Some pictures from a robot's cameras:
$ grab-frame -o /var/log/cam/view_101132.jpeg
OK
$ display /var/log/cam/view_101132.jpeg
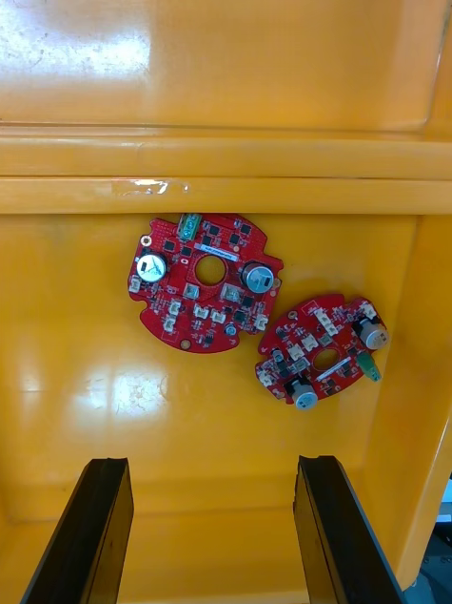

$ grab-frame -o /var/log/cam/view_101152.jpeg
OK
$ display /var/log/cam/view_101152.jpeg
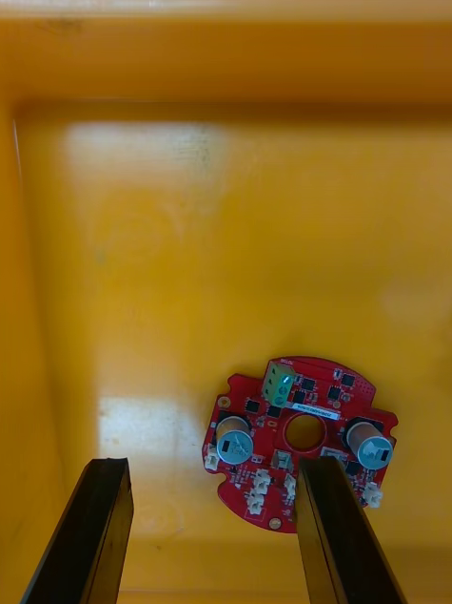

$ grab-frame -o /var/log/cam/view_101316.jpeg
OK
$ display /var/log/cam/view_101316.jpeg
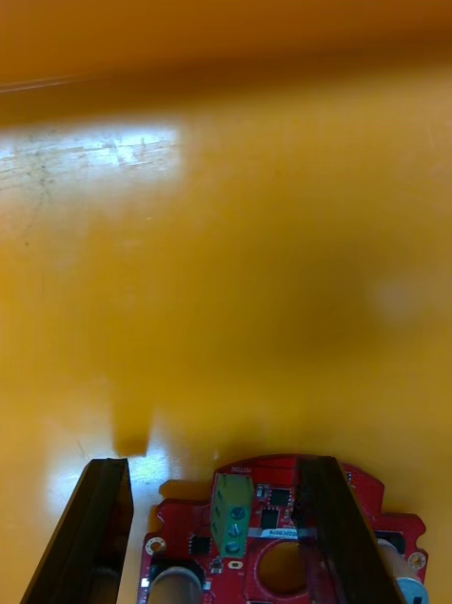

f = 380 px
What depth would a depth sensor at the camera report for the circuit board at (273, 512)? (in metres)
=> 0.117
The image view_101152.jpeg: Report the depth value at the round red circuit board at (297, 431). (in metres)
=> 0.188
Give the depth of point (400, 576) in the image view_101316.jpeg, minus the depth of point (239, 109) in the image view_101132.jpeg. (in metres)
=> -0.092
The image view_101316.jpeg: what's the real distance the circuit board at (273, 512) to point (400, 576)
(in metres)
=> 0.039
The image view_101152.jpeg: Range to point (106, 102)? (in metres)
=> 0.146
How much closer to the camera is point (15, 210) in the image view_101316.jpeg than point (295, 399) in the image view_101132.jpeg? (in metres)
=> 0.166
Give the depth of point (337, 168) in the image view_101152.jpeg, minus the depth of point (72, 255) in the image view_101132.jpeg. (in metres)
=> -0.071
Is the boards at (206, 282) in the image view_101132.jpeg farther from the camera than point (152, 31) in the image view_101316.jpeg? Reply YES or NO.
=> YES
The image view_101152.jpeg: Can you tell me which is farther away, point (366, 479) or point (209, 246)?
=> point (366, 479)
